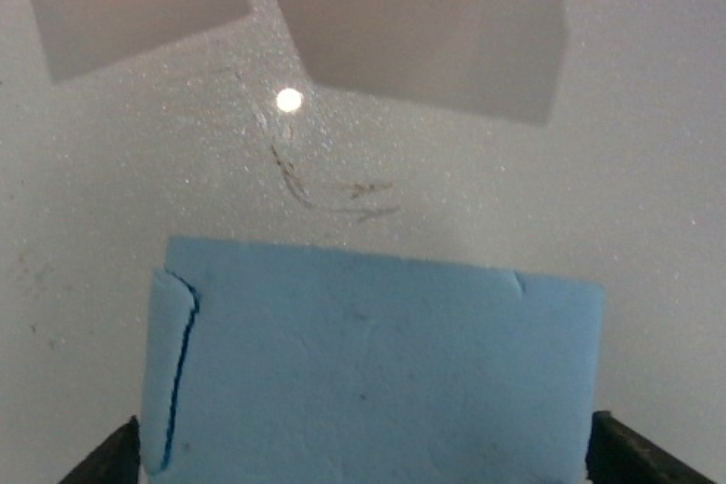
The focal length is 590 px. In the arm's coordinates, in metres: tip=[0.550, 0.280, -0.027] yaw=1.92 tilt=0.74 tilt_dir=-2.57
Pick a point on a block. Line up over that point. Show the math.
Block: pixel (363, 453)
Going straight down, the gripper lands at: (336, 431)
Error right in the picture ≈ 0.007 m
Error up in the picture ≈ -0.002 m
Picture right, in the arm's axes = (cos(yaw), sin(yaw)) = (cos(1.92), sin(1.92)) = (-0.342, 0.940)
Picture up, in the arm's axes = (-sin(yaw), cos(yaw)) = (-0.940, -0.342)
Move = error right × picture right + error up × picture up = 0.007 × (-0.342, 0.940) + (-0.002) × (-0.940, -0.342) = (-0.001, 0.007) m
New position = tip + move = (0.550, 0.280) + (-0.001, 0.007) = (0.549, 0.287) m
Length of the move = √((-0.001)² + 0.007²) = 0.007 m
Already lined up (within 0.02 m)? 0.007 < 0.02, so yes
